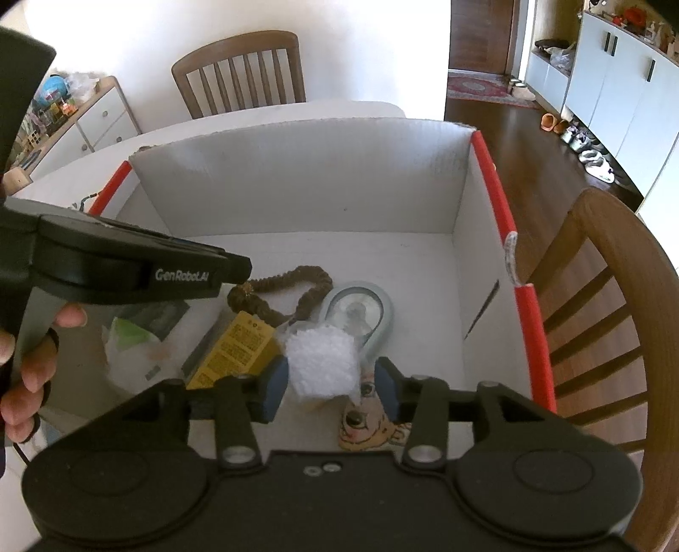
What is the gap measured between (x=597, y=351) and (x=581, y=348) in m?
0.815

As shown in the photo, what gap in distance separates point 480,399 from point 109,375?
0.800 feet

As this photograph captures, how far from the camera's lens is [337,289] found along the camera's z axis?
0.232 m

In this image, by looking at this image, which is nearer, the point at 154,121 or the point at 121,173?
the point at 121,173

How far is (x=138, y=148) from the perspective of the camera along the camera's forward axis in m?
0.452

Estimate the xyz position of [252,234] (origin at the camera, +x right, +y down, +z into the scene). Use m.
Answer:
(-0.076, -0.054, 0.293)

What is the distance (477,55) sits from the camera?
1.969 meters

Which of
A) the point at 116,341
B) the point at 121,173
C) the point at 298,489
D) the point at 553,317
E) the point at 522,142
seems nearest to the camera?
the point at 298,489

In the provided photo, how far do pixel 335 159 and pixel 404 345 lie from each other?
0.469 feet

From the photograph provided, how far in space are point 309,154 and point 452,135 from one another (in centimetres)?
10.3

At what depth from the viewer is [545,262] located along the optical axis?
1.273 feet

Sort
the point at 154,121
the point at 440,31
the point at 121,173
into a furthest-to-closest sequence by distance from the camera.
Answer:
1. the point at 154,121
2. the point at 440,31
3. the point at 121,173

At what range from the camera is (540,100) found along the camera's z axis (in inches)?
70.18

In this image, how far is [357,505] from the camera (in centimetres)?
4.4

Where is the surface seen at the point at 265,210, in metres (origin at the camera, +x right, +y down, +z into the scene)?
(-0.058, -0.069, 0.267)

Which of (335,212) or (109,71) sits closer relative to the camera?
(335,212)

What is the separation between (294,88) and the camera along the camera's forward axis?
0.931m

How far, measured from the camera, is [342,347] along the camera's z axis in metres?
0.178

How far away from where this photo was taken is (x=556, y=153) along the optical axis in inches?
59.36

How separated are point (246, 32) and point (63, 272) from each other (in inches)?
46.49

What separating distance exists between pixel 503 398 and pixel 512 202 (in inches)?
60.85

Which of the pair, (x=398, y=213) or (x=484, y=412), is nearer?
(x=484, y=412)

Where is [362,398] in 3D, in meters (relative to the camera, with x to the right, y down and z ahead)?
(0.017, 0.062, 0.174)
